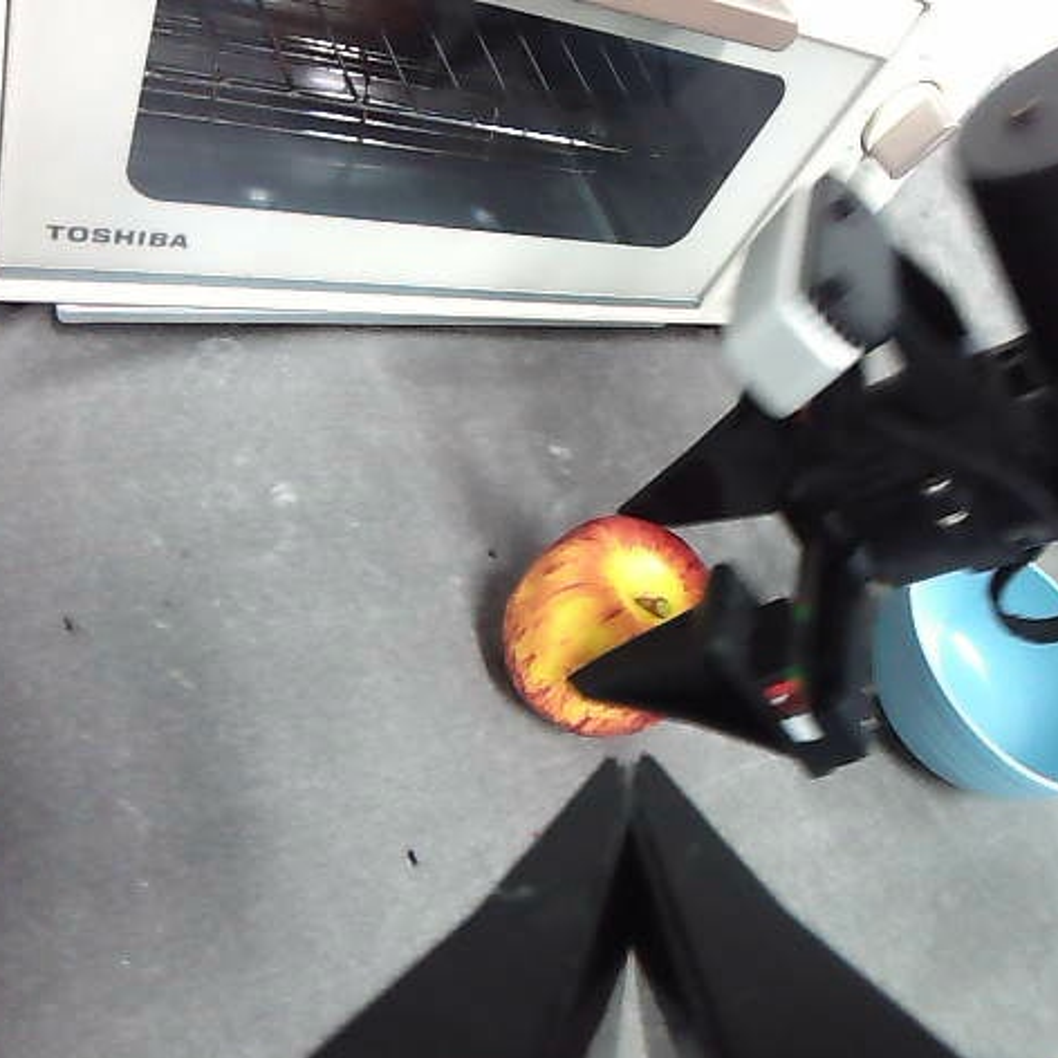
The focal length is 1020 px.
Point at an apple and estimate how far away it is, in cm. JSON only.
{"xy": [617, 577], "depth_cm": 33.8}
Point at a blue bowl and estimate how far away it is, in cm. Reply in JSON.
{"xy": [1005, 716], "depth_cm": 47.8}
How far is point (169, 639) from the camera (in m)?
0.317
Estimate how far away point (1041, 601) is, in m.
0.477
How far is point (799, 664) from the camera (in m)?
0.286
